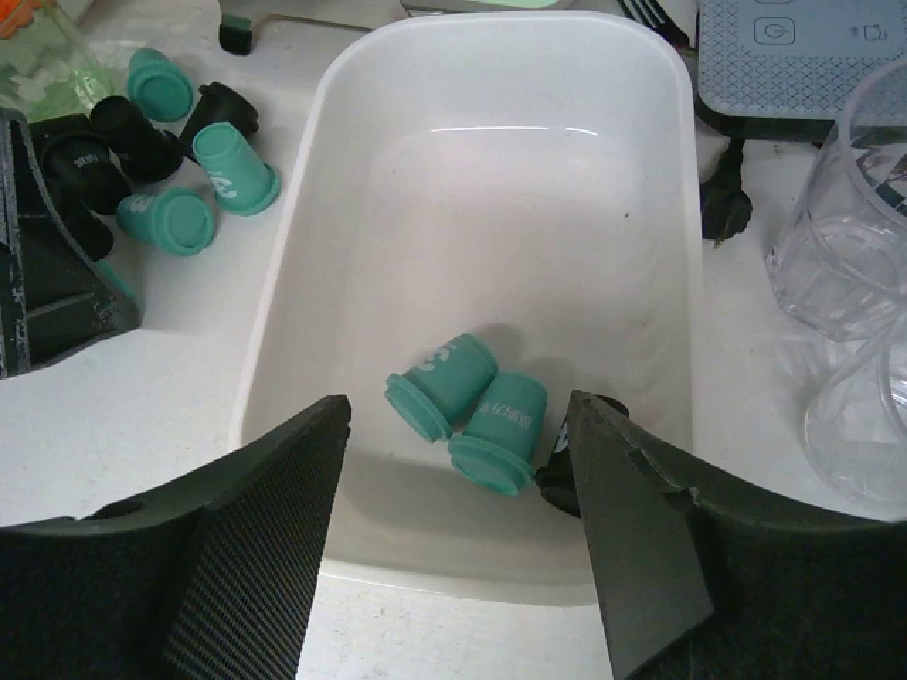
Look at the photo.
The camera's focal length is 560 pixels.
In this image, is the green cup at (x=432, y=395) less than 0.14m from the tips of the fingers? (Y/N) Y.
